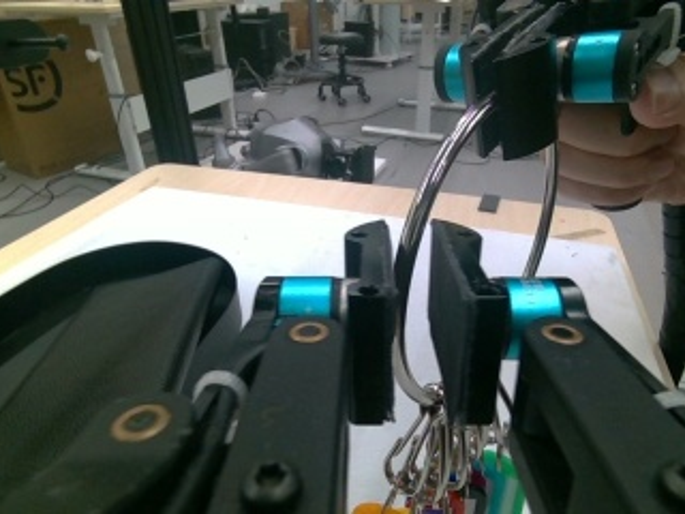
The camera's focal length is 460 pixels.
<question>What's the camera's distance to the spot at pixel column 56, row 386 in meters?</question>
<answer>0.241</answer>
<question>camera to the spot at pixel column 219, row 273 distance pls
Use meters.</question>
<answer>0.333</answer>
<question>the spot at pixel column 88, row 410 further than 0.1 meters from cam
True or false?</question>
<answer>True.</answer>
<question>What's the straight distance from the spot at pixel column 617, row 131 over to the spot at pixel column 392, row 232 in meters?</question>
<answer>0.287</answer>
